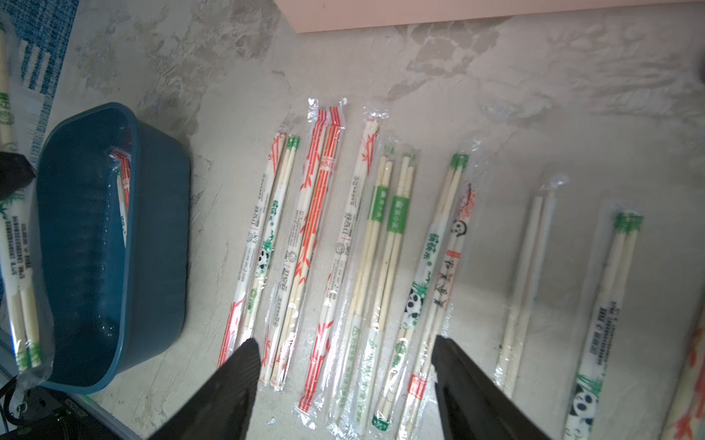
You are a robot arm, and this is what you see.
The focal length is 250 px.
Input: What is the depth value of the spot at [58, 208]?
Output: Looking through the camera, the spot at [58, 208] is about 11.0 in away.
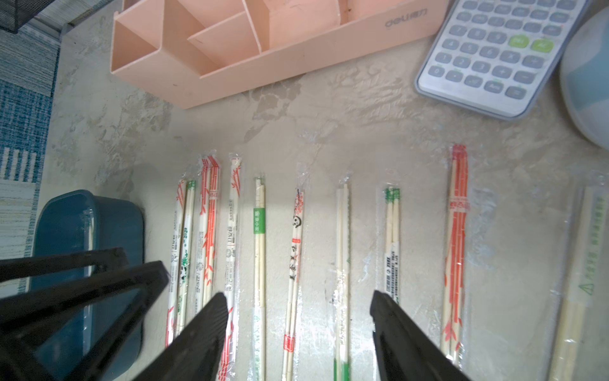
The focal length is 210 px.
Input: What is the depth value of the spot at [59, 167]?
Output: Looking through the camera, the spot at [59, 167] is about 18.2 in away.
